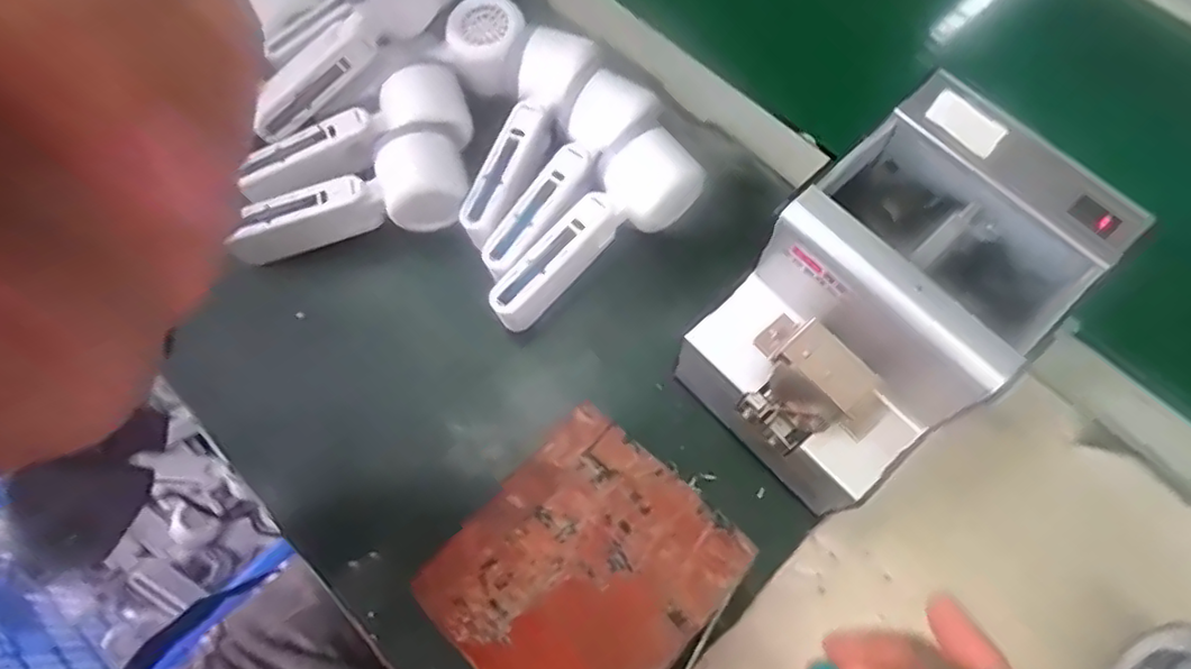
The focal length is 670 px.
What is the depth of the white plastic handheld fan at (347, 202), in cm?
45.8
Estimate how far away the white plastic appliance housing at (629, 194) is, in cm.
45.0
